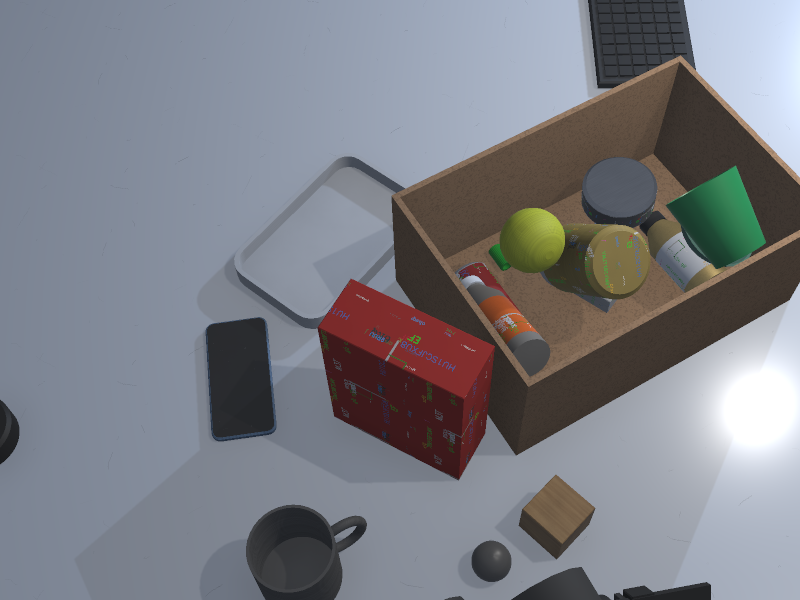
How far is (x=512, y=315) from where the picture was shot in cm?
109.7

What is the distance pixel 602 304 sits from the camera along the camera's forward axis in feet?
4.026

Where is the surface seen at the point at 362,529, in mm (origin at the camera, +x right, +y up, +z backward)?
(-37, -229, -1064)

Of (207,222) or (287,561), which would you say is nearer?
(287,561)

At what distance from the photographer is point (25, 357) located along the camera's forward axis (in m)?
1.229

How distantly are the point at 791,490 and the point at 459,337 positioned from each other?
41.5cm

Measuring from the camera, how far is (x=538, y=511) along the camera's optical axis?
1.066 meters

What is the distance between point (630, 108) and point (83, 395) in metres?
0.706

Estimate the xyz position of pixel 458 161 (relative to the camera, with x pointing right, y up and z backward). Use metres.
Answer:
(0.074, 0.176, -1.357)

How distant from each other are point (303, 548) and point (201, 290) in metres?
0.344

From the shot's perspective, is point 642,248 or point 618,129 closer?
point 642,248

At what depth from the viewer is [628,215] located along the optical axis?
1208 millimetres

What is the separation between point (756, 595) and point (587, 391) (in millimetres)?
262

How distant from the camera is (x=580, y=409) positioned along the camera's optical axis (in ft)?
3.758

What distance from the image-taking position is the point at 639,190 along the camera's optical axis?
121.9 centimetres

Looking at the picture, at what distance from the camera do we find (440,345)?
992 mm

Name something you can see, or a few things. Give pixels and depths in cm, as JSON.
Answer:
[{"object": "cup", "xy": [719, 218], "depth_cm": 110.1}, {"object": "bottle", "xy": [510, 325], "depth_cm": 108.4}]

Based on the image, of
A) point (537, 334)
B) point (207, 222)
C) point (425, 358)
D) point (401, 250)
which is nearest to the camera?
point (425, 358)
